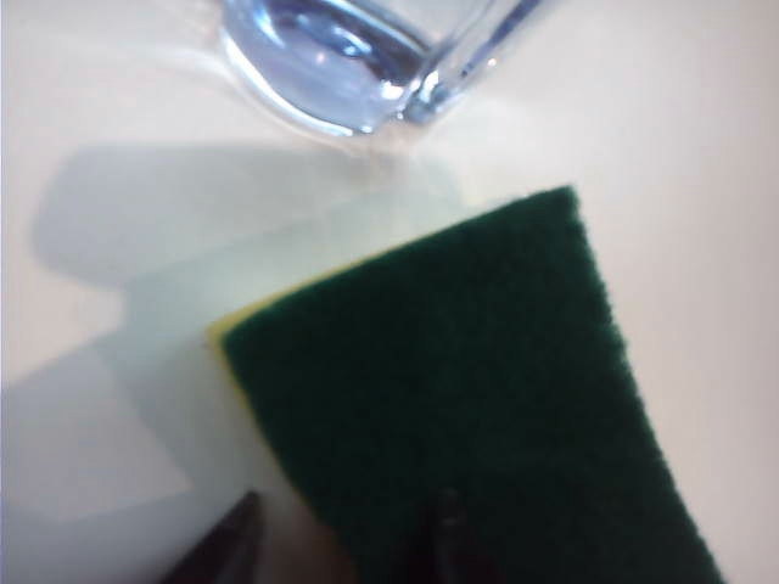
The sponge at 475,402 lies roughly 1.4 in from the fingertips.
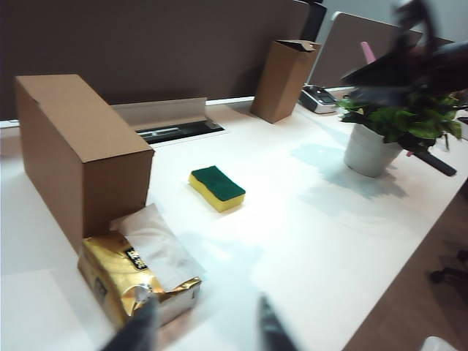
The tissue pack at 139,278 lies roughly 13.1 in from the fingertips.
